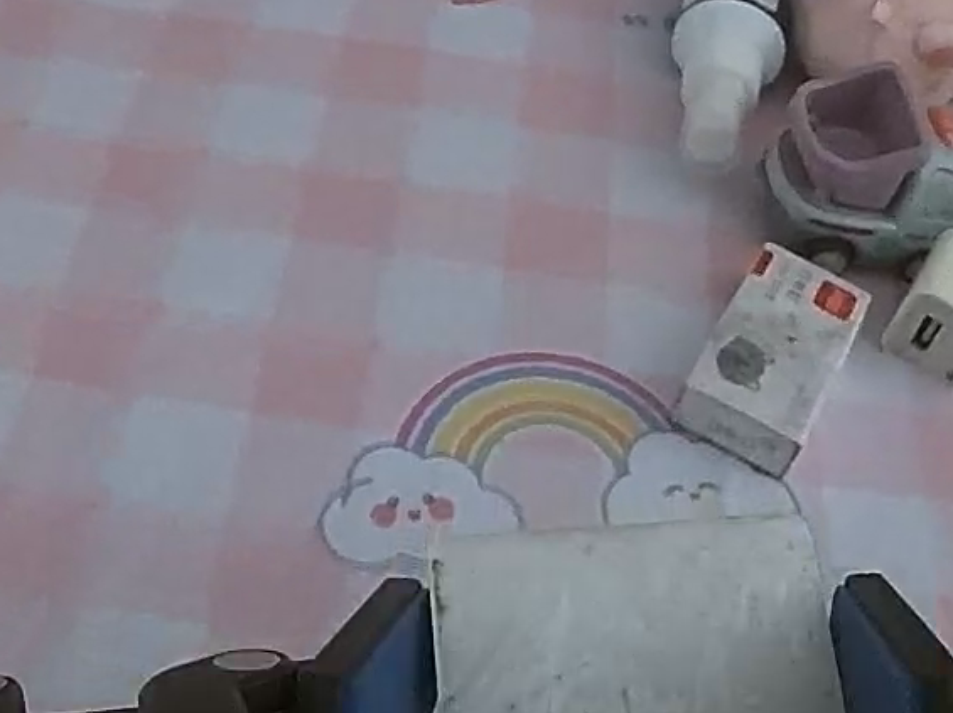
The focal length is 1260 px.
[request] Reading the image line by line, starting at the top like a page of text, which of the small whitish packet at (x=641, y=698) or the white tube comes earlier?
A: the small whitish packet
B: the white tube
[reply] B
[request] With the gripper at the image centre, which of its sides is more likely to bump the white tube, right or left?
A: left
B: right
[reply] B
